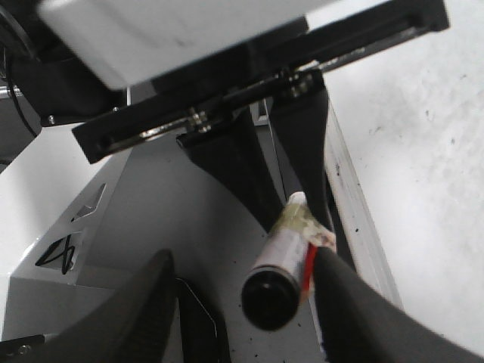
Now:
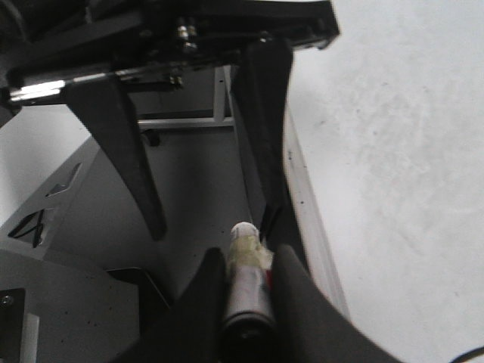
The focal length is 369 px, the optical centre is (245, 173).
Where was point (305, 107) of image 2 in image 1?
[355, 110]
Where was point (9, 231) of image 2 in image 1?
[36, 260]
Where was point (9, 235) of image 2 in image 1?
[36, 264]
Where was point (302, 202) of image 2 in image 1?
[358, 231]
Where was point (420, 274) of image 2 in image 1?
out of view
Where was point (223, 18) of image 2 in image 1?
moved
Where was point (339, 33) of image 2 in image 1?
moved
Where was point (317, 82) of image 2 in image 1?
[368, 78]
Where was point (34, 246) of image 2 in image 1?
[64, 273]
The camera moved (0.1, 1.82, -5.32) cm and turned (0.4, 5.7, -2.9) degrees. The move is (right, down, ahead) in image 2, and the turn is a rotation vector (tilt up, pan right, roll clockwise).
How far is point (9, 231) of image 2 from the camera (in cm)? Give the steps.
Match in image 1: (36, 260)
Lens distortion: small
Corrected for the turn = (36, 260) rotated by (-0.4, -5.7, 2.9) degrees = (-21, 256)
Disparity in x = -21 − 9 = -30 px
Pixels from centre = -21 − 245 = -266 px
Depth = (focal length × move right − pixels from centre × move ahead) ÷ disparity = (369 × 0.1 − (-266) × (-5.32)) ÷ (-30) = (36.9 − 1415.12) ÷ (-30) = -1378.22 ÷ (-30) = 45.9 cm
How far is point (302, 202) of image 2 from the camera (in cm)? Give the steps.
Match in image 1: (358, 231)
Lens distortion: small
Corrected for the turn = (358, 231) rotated by (-0.4, -5.7, 2.9) degrees = (316, 237)
Disparity in y = 237 − 202 = 35 px
Pixels from centre = 237 − 173 = 64 px
Depth = (focal length × move down − pixels from centre × move ahead) ÷ disparity = (369 × 1.82 − 64 × (-5.32)) ÷ 35 = (671.58 − (-340.48)) ÷ 35 = 1012.06 ÷ 35 = 28.9 cm
